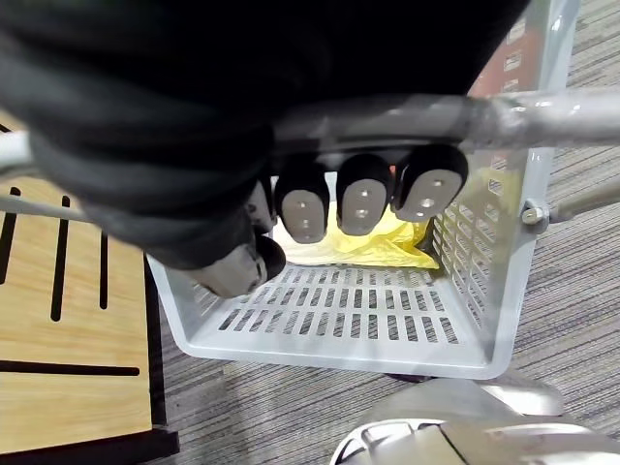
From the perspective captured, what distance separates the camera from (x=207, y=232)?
0.065 meters

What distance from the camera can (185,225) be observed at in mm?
61

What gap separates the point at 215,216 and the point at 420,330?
24.8cm

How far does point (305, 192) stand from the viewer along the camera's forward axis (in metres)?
0.087

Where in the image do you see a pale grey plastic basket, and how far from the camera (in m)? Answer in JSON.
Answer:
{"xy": [321, 334], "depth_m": 0.269}

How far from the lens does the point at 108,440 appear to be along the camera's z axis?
1.835 ft

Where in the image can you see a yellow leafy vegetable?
[378,247]

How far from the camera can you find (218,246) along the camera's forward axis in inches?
2.84

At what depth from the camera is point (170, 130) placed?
4.6 centimetres

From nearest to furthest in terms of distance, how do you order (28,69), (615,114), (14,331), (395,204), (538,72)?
(28,69), (615,114), (395,204), (538,72), (14,331)

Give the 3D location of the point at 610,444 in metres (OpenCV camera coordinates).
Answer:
(0.138, 0.090, 0.126)

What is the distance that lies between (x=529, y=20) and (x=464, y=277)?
0.187m

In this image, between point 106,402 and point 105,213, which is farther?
point 106,402

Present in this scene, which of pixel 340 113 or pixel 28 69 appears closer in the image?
pixel 28 69

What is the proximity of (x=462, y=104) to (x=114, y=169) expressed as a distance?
0.073 meters

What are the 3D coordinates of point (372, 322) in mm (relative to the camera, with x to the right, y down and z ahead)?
(66, 74, 279)

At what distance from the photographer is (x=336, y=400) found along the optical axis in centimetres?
60.2

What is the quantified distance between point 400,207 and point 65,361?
0.702 meters

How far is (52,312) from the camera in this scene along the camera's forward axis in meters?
0.565
